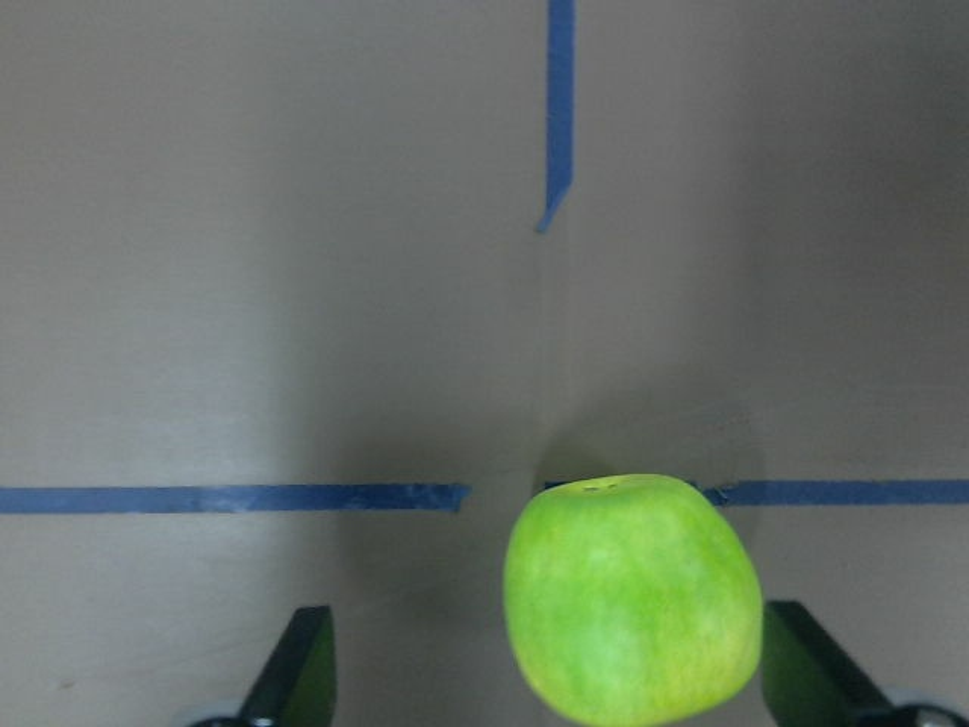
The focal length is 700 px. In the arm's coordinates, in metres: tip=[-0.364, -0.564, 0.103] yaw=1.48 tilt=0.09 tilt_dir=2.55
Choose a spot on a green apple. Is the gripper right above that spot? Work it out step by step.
Green apple: pixel (633, 606)
Spot straight below the gripper: (522, 545)
Gap right in the image ≈ 0.029 m
Gap up in the image ≈ -0.012 m
Image right, in the arm's axes = (cos(yaw), sin(yaw)) = (cos(1.48), sin(1.48)) = (0.091, 0.996)
Image up, in the arm's axes = (-sin(yaw), cos(yaw)) = (-0.996, 0.091)
Move = gap right × image right + gap up × image up = 0.029 × (0.091, 0.996) + (-0.012) × (-0.996, 0.091) = (0.015, 0.028) m
Goal = tip + move = (-0.364, -0.564) + (0.015, 0.028) = (-0.349, -0.536) m
Distance to move = √(0.015² + 0.028²) = 0.032 m
Lined up (within 0.02 m)? 0.032 ≥ 0.02, so no
